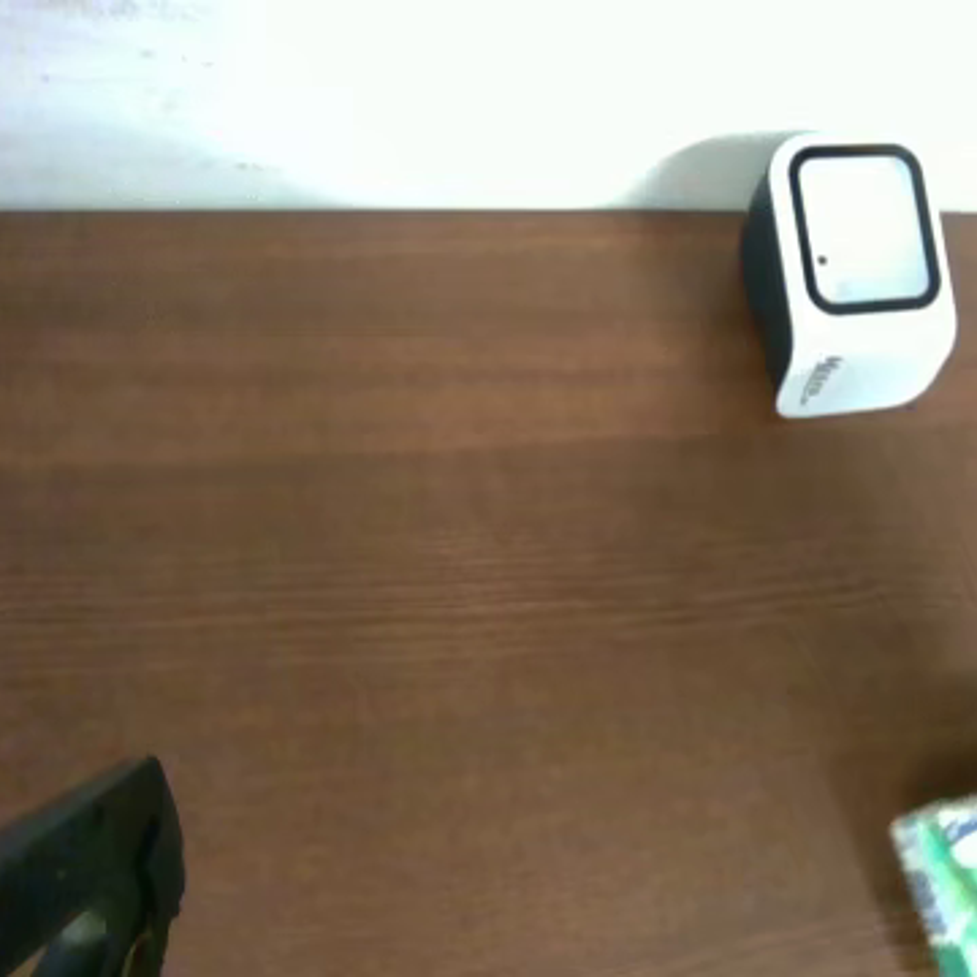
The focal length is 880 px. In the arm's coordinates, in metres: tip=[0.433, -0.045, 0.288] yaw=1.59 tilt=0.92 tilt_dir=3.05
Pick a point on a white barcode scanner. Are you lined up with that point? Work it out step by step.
White barcode scanner: pixel (845, 272)
Going straight down, the gripper lands at: (509, 886)
Error right in the image ≈ 0.146 m
Error up in the image ≈ 0.281 m
Image right, in the arm's axes = (cos(yaw), sin(yaw)) = (cos(1.59), sin(1.59)) = (-0.019, 1.000)
Image up, in the arm's axes = (-sin(yaw), cos(yaw)) = (-1.000, -0.019)
Move = error right · image right + error up · image up = 0.146 · (-0.019, 1.000) + 0.281 · (-1.000, -0.019) = (-0.284, 0.141) m
New position = tip + move = (0.433, -0.045) + (-0.284, 0.141) = (0.149, 0.096) m
Length of the move = √((-0.284)² + 0.141²) = 0.317 m
Lined up (within 0.02 m)? 0.317 ≥ 0.02, so no
